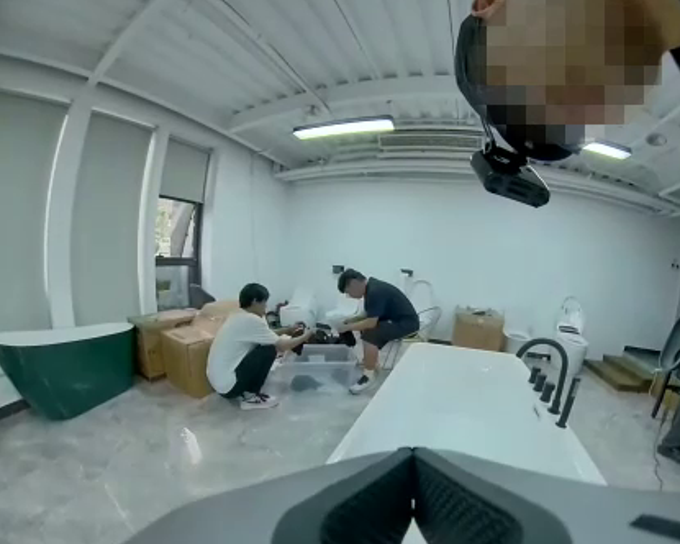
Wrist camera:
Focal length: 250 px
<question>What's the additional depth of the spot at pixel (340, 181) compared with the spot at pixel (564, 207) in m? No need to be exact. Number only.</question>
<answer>1.5</answer>
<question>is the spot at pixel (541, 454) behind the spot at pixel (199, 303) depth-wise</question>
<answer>no</answer>
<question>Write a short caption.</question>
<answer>Two people lean over a clear plastic bin in a white room with bathroom fixtures and cardboard boxes.</answer>
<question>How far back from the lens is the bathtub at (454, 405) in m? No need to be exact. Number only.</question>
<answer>0.8</answer>
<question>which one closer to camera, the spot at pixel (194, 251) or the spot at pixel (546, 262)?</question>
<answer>spot at pixel (546, 262)</answer>
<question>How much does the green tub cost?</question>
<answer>Can't tell from the photo.</answer>
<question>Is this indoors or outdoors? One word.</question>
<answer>Indoors</answer>
